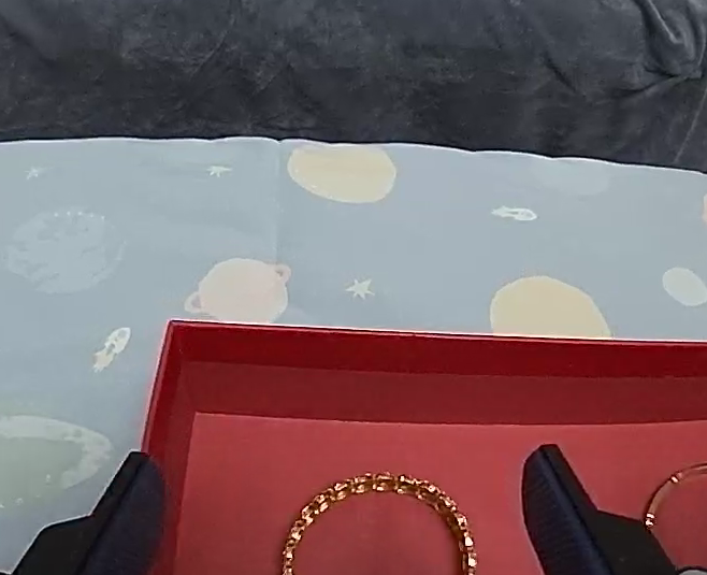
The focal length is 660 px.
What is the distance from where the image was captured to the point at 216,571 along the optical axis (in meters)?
0.181

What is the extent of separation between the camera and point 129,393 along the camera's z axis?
8.70 inches

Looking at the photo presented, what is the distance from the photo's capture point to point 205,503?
195mm

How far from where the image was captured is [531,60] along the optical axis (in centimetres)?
69.8

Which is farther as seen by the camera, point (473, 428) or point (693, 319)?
point (693, 319)

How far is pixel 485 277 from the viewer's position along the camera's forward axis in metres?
0.271

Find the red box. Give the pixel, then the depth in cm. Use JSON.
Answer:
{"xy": [490, 364], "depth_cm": 19.5}

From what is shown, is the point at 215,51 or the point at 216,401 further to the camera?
the point at 215,51

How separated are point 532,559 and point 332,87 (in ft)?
1.963

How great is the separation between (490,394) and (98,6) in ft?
2.002

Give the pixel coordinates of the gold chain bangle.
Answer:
(379, 563)

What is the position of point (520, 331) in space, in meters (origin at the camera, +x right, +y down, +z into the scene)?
(0.066, 0.017, 0.255)

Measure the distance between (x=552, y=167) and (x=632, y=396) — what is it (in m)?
0.150

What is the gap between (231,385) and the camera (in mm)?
202

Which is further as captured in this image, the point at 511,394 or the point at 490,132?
the point at 490,132

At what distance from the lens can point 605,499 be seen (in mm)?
205

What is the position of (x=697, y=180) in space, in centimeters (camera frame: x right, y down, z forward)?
(19.3, -6.0, 33.1)

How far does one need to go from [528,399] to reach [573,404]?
0.017m

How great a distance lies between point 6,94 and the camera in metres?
0.653
